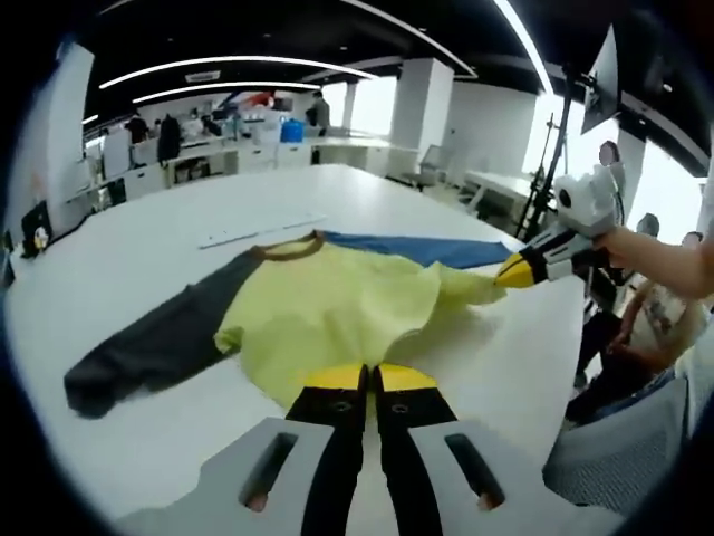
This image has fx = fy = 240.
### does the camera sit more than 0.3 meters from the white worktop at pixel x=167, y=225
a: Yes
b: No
a

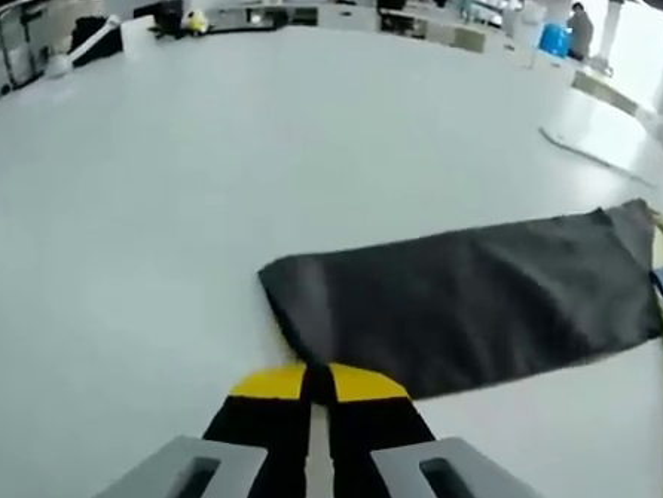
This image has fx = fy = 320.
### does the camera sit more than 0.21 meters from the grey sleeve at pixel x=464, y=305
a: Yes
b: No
b

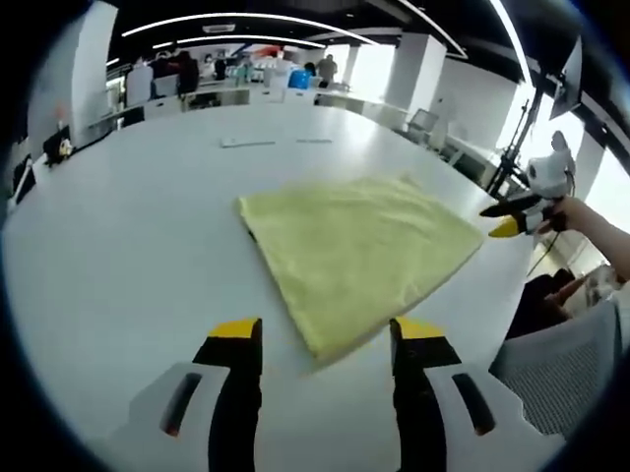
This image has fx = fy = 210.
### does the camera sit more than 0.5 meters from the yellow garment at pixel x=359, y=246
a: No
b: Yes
a

